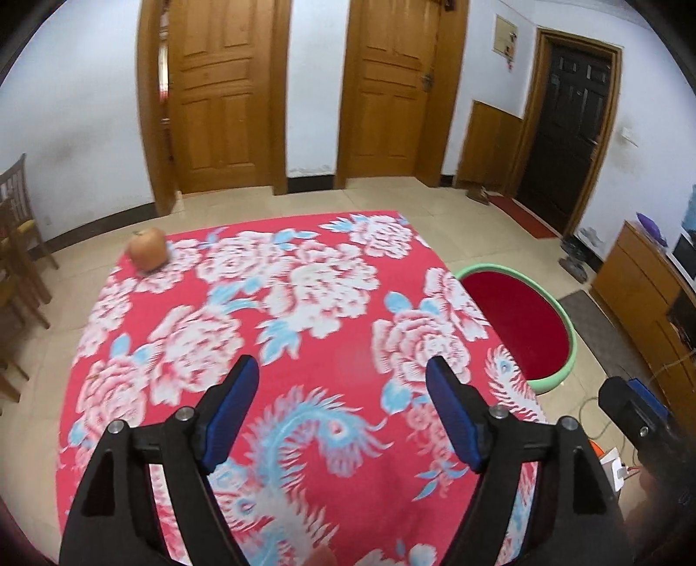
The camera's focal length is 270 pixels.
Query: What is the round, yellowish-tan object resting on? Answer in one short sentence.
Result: It is resting on the red floral cloth.
Query: Depth reading at pixel (x=371, y=72) in m? A rough figure will do.
Result: 1.5 m.
Query: Guess how far the red floral cloth at (x=278, y=330) is from the lens. Give it in m. A rough figure will do.
Result: 0.3 m.
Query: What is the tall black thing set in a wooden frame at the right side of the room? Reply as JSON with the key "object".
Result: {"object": "door"}
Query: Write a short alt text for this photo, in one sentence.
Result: A robot gripper's view of a table with a bright floral cloth in a room with wooden doors.
Query: Depth of the apple at (x=147, y=249) from the viewer in m? A rough figure will do.
Result: 0.3 m.
Query: Could you tell me how far apart pixel (x=396, y=456) and the apple at (x=147, y=249) really are in m? A rough figure will do.
Result: 0.4 m.
